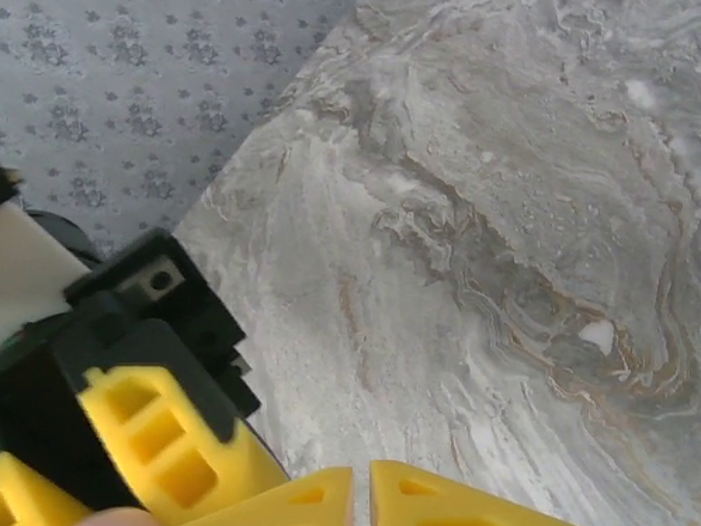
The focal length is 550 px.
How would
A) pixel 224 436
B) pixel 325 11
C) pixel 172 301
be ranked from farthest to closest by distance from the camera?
1. pixel 325 11
2. pixel 172 301
3. pixel 224 436

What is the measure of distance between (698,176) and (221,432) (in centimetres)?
32.9

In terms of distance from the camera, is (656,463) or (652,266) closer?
(656,463)

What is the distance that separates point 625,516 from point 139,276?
25.7cm

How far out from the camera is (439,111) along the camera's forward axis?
504 mm

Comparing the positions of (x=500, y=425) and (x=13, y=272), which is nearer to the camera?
(x=13, y=272)

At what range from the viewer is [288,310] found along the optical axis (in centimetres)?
50.1

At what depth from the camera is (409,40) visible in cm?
59.0

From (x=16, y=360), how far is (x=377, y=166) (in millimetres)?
417

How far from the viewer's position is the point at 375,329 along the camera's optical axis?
42.5 centimetres

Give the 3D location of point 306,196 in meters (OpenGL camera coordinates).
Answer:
(-0.045, 0.068, -0.569)

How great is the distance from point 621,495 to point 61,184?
67.0 cm

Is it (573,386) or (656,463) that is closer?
(656,463)

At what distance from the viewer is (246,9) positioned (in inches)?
27.61

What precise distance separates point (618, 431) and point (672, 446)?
1.02 inches

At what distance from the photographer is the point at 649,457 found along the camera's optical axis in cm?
27.3

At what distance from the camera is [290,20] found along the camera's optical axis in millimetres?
735

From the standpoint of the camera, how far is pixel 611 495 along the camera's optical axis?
0.28 m

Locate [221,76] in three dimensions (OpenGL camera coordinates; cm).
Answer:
(-16.8, 24.2, -72.0)

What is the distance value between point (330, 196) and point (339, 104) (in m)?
0.13

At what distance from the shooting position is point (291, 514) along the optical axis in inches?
2.83

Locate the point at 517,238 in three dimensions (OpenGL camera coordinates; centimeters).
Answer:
(11.8, 1.7, -38.6)

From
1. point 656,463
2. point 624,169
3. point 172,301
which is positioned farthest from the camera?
point 624,169
